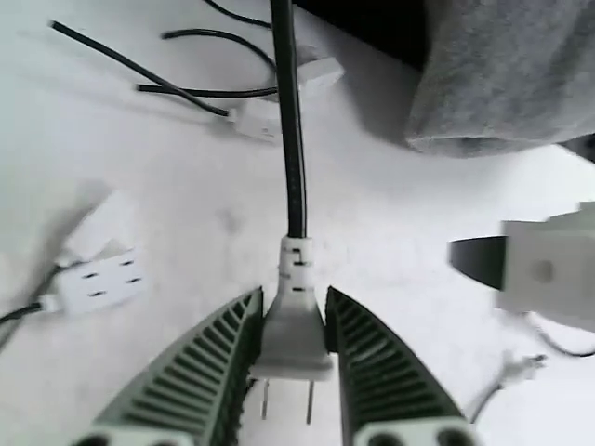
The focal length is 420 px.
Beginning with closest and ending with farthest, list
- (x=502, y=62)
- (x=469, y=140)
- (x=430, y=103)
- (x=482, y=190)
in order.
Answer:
(x=502, y=62) < (x=430, y=103) < (x=469, y=140) < (x=482, y=190)

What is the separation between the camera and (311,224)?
1.176ft

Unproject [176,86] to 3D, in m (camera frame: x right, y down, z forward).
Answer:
(-0.097, -0.109, 0.336)

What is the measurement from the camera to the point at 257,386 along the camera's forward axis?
0.965 ft

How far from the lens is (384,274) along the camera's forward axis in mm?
371

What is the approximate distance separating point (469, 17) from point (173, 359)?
1.061 ft

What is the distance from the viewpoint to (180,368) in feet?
0.30

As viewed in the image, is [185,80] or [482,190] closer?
[185,80]

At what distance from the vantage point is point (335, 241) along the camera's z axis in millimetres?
362

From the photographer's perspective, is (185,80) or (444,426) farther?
(185,80)

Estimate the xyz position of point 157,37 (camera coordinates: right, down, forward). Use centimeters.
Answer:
(-12.0, -16.0, 36.3)

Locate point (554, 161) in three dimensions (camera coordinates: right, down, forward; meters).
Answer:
(0.325, -0.079, 0.534)

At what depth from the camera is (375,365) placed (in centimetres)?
9.7

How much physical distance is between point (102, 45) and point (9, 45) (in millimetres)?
68

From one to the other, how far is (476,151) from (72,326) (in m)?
0.37

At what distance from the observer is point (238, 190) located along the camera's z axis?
34.1cm

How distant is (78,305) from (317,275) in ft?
0.57

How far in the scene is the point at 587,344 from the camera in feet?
1.47

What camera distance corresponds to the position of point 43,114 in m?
0.30

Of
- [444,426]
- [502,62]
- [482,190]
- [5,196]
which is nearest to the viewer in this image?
[444,426]

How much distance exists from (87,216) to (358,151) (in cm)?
24.5

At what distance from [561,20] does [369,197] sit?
0.20 m
